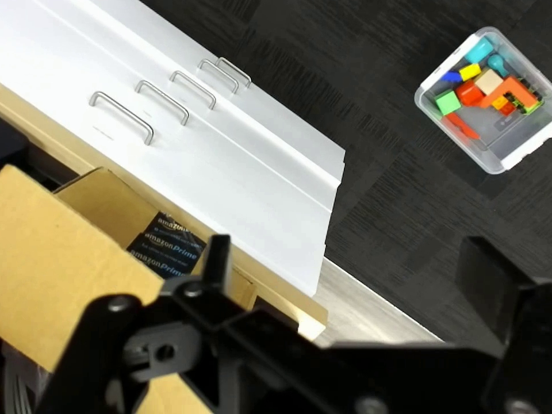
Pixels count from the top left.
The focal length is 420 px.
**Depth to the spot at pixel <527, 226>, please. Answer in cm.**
~138.5 centimeters

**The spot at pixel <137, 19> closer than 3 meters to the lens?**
yes

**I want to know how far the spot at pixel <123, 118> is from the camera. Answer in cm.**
~68.5 centimeters

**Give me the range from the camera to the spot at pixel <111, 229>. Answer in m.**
~0.435 meters

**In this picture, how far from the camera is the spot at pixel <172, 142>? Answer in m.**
~0.717 meters

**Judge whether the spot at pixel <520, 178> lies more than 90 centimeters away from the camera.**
yes

